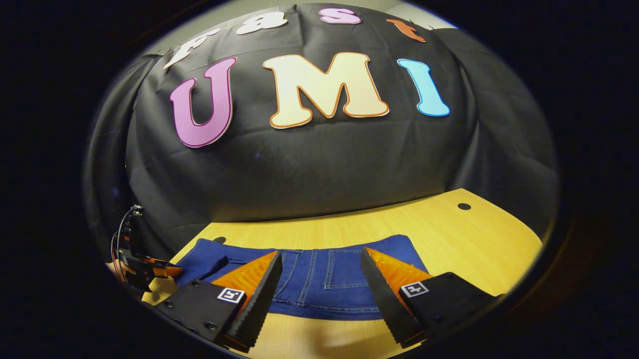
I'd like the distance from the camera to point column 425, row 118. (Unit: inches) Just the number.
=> 16.8
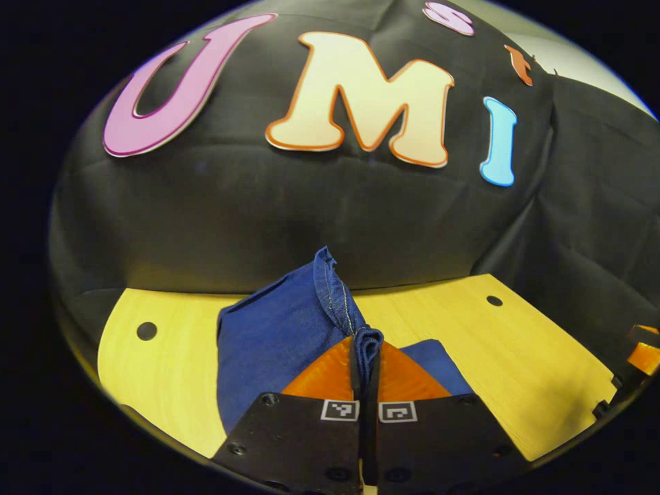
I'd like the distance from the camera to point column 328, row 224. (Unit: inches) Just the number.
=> 14.7
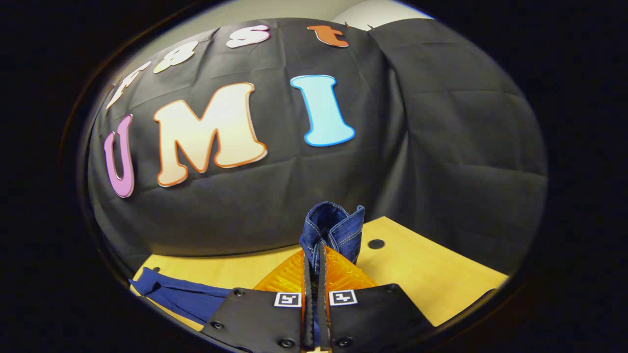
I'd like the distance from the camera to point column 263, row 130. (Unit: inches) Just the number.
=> 18.2
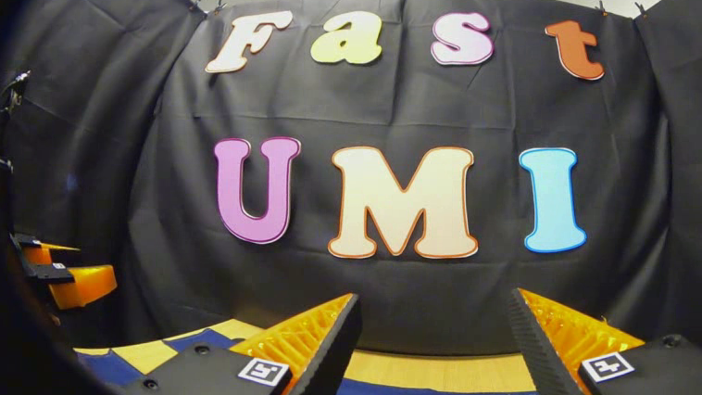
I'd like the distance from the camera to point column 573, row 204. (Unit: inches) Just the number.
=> 23.0
